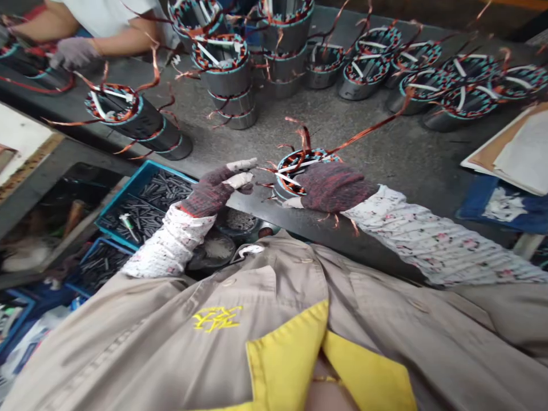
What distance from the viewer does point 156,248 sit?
259mm

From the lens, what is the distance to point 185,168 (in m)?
0.557

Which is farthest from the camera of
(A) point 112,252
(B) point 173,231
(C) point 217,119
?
(C) point 217,119

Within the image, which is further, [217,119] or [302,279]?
[217,119]

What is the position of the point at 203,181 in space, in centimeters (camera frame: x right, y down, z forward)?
(-11.1, -5.0, 27.0)

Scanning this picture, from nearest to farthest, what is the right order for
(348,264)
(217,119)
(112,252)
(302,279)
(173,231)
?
1. (302,279)
2. (173,231)
3. (348,264)
4. (112,252)
5. (217,119)

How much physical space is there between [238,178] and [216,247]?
3.167 ft

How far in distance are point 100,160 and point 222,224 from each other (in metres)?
0.796

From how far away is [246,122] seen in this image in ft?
1.788

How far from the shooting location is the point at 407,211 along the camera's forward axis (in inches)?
9.80

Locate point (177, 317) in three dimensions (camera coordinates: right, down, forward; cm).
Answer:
(-10.3, 15.9, 18.0)

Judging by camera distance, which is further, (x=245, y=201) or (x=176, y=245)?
(x=245, y=201)

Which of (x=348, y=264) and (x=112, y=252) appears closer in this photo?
(x=348, y=264)

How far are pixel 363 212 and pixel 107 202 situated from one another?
2.007 feet

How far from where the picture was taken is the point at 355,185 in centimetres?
26.4

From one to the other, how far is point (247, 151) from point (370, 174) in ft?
1.263

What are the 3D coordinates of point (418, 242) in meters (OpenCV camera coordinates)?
(0.179, 0.062, 0.243)

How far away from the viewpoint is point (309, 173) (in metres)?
0.282

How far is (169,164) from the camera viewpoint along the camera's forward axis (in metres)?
0.559

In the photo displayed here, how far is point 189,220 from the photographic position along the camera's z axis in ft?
0.882

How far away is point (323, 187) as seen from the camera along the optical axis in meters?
0.266

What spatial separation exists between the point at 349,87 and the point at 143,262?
0.767 m

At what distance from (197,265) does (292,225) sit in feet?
2.554
